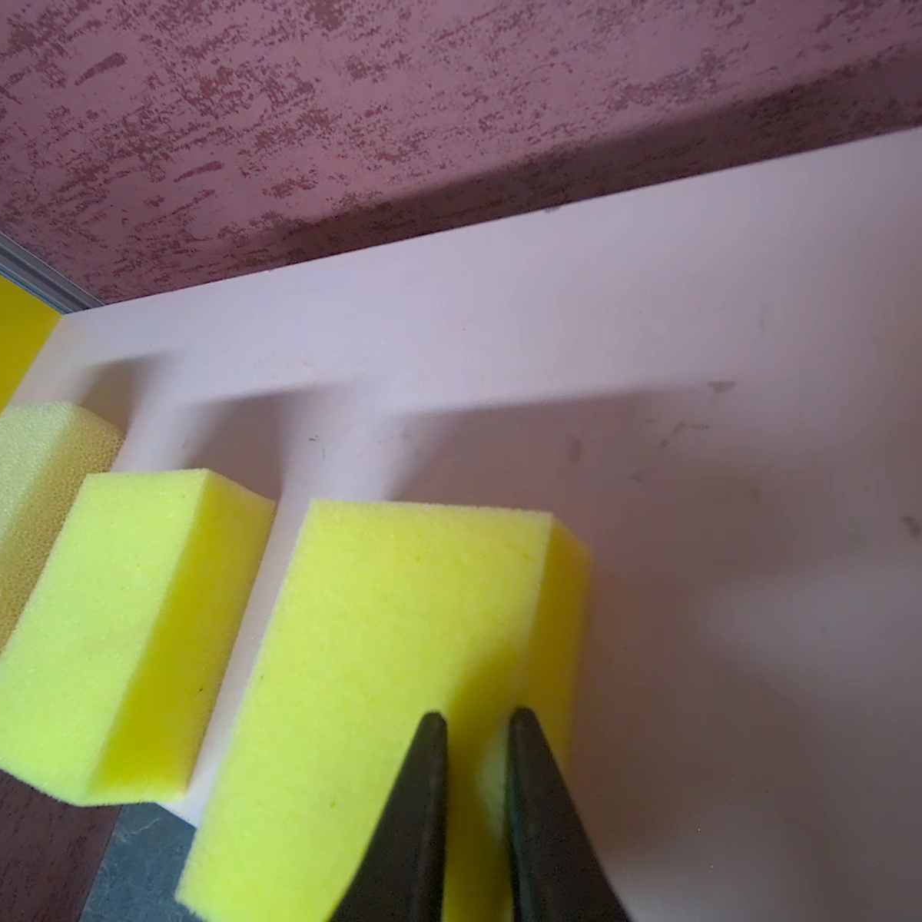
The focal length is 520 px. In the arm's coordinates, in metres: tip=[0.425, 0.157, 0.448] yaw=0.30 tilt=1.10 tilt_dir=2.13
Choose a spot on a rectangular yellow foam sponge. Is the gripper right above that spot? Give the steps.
Rectangular yellow foam sponge: at (430, 600)
Spot straight below the gripper: (465, 744)
Gap right in the picture ~ -0.008 m
Gap up in the picture ~ 0.025 m
Picture right, in the arm's axes = (cos(yaw), sin(yaw)) = (cos(0.30), sin(0.30)) = (0.955, 0.296)
Picture up, in the arm's axes = (-sin(yaw), cos(yaw)) = (-0.296, 0.955)
Move = gap right * picture right + gap up * picture up = -0.008 * (0.955, 0.296) + 0.025 * (-0.296, 0.955) = (-0.015, 0.022) m
Goal = tip + move = (0.425, 0.157) + (-0.015, 0.022) = (0.410, 0.179) m
Length of the move = sqrt((-0.015)**2 + 0.022**2) = 0.027 m
Lined up (within 0.02 m)? 0.027 >= 0.02, so no
